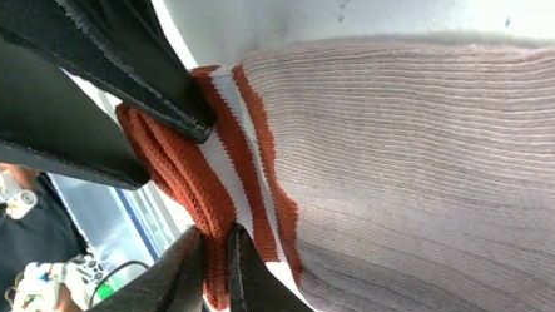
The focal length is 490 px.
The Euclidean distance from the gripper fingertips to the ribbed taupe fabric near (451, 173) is 7.8 centimetres.
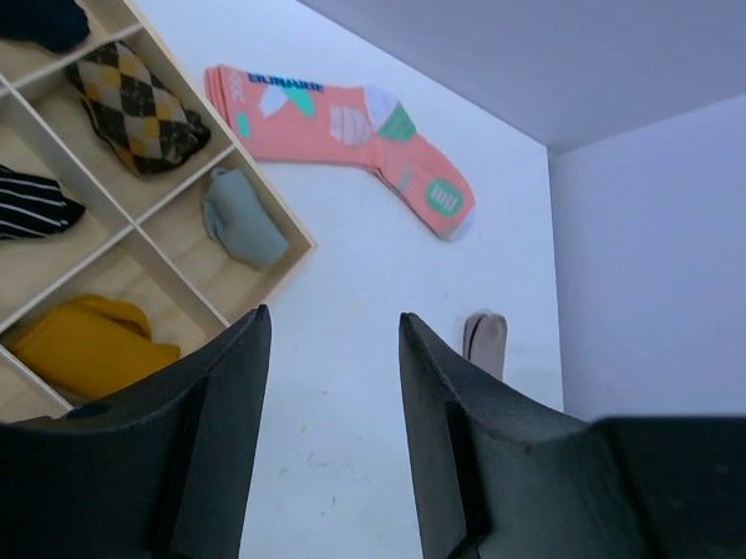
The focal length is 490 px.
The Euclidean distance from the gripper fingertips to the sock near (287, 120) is 37.0 centimetres.
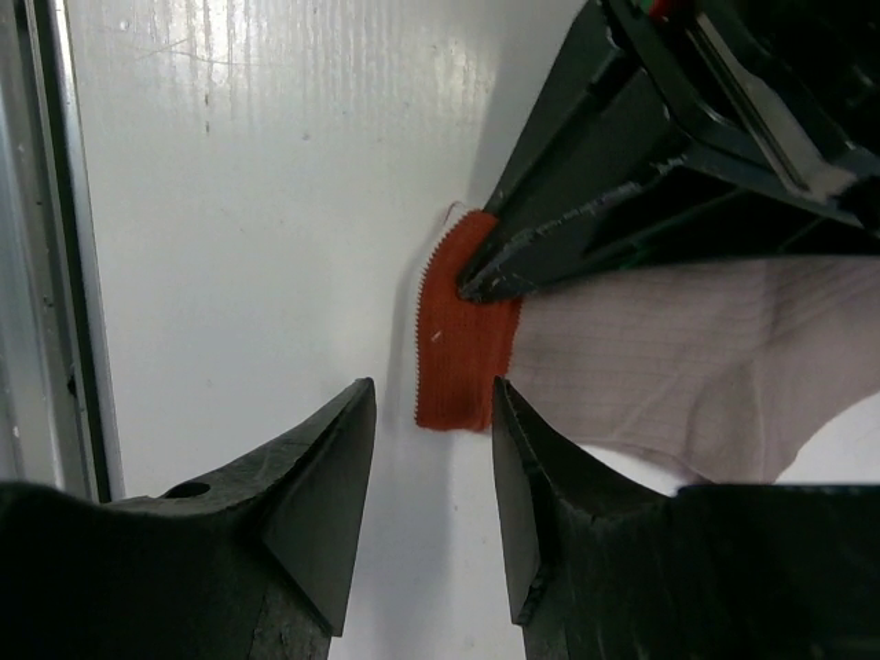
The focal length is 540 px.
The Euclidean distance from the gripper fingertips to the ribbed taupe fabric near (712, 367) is 11.7 centimetres.
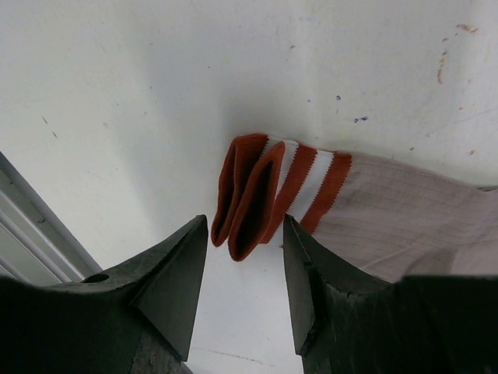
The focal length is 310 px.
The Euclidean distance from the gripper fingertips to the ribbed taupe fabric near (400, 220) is 9.7 centimetres.
